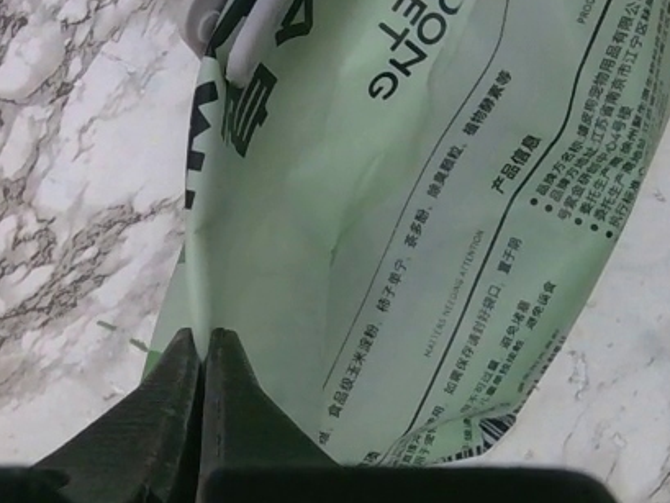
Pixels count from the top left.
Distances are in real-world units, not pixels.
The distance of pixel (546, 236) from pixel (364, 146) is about 6 centimeters.
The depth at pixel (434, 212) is 19 centimeters.
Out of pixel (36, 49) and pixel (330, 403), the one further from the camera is pixel (36, 49).
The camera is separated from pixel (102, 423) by 9 centimeters.
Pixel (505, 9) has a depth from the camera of 17 centimeters.
